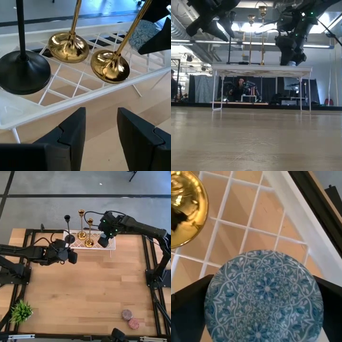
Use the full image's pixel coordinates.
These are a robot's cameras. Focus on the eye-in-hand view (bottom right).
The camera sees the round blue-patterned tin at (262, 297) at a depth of 79 millimeters.
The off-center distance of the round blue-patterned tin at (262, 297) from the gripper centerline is 3 millimeters left.
